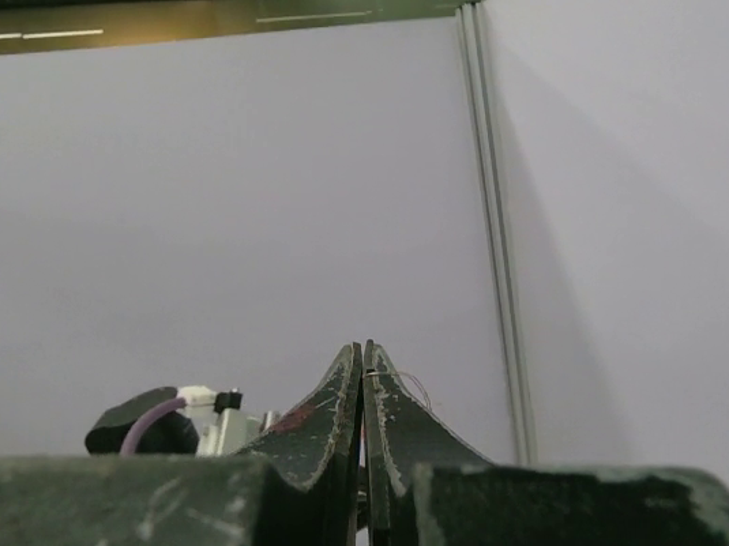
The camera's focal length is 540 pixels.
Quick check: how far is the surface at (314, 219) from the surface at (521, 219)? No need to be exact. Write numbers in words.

three hundred forty-five millimetres

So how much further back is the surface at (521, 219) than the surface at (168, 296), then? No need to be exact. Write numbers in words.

one hundred nineteen millimetres

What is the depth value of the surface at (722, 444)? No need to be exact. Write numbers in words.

six hundred twenty millimetres

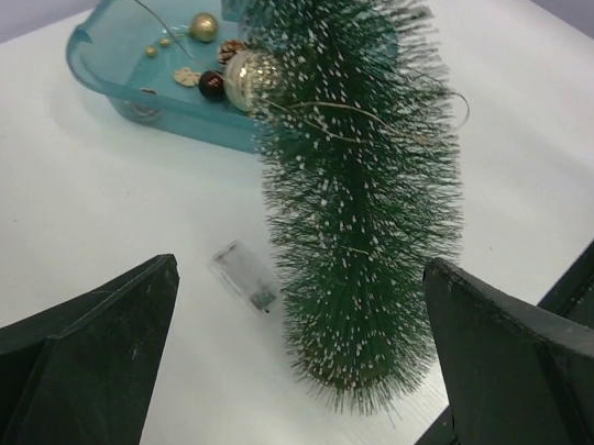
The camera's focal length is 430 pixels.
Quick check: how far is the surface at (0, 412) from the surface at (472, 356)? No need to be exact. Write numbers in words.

ninety-eight millimetres

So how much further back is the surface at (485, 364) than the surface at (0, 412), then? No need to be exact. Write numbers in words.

thirty-six millimetres

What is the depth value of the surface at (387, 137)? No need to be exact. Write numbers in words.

two hundred three millimetres

